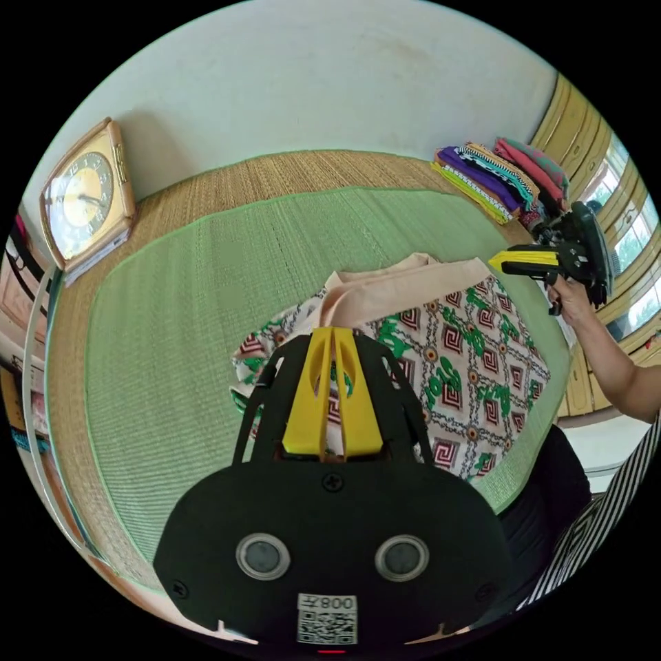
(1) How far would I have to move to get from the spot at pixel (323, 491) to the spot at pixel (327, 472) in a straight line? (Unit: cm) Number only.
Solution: 0.6
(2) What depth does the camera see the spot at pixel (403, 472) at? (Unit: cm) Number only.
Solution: 4.8
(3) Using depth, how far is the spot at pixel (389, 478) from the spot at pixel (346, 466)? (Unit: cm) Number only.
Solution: 1.3
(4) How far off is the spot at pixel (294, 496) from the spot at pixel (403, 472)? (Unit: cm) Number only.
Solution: 3.3
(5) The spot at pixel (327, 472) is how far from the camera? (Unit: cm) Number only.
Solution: 4.9
